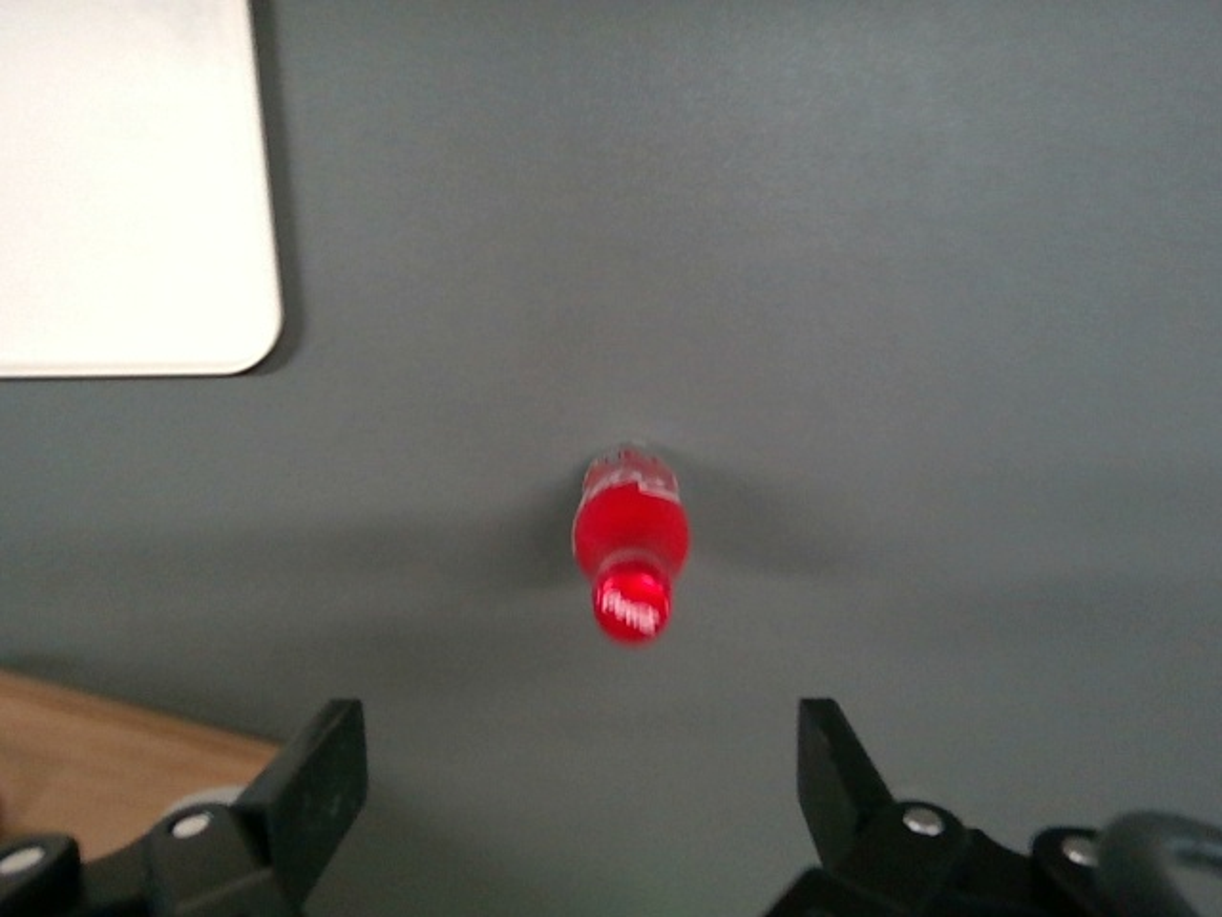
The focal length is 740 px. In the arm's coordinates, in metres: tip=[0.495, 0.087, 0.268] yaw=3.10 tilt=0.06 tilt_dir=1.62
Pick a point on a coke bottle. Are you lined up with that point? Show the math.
Coke bottle: at (627, 543)
Spot straight below the gripper: (594, 525)
Offset right in the image: about 0.013 m
Offset up in the image: about 0.000 m
Image right, in the arm's axes = (cos(yaw), sin(yaw)) = (cos(3.10), sin(3.10)) = (-0.999, 0.042)
Image up, in the arm's axes = (-sin(yaw), cos(yaw)) = (-0.042, -0.999)
Move = offset right * image right + offset up * image up = 0.013 * (-0.999, 0.042) + 0.000 * (-0.042, -0.999) = (-0.013, 0.001) m
Target = tip + move = (0.495, 0.087) + (-0.013, 0.001) = (0.482, 0.088) m
Distance to move = sqrt((-0.013)^2 + 0.001^2) = 0.013 m
Lined up (within 0.02 m)? 0.013 < 0.02, so yes
